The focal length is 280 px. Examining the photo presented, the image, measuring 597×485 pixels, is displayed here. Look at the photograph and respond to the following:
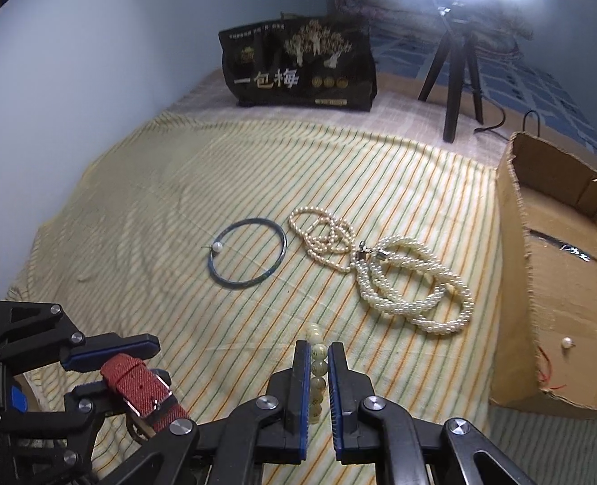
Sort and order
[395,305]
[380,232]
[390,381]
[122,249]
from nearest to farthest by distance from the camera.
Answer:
[390,381]
[395,305]
[380,232]
[122,249]

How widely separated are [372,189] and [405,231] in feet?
0.194

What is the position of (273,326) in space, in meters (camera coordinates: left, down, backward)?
(0.018, 0.060, -0.191)

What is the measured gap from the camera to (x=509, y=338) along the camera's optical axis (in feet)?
0.417

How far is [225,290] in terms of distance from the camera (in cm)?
21.7

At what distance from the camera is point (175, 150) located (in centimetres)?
36.6

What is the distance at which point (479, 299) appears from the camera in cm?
17.5

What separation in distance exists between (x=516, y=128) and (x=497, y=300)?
355 mm

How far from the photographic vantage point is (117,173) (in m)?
0.368

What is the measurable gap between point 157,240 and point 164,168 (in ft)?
0.442

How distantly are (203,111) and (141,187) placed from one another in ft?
0.686

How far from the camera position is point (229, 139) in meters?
0.359

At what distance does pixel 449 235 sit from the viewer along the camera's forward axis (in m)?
0.215

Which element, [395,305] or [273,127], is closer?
[395,305]

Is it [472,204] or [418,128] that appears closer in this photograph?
[472,204]

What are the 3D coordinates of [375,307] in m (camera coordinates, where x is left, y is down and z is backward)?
(-0.053, 0.044, -0.181)

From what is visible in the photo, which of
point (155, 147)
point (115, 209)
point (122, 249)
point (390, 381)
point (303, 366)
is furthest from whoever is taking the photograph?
point (155, 147)

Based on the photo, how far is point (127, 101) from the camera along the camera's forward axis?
16.81 inches

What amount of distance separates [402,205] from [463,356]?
5.68 inches

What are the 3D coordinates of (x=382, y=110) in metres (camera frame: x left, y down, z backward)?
(-0.120, -0.199, -0.366)

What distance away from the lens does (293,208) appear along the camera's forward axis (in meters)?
0.259

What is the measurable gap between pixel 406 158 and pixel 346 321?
0.199 meters

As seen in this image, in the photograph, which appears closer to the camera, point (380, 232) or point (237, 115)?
point (380, 232)
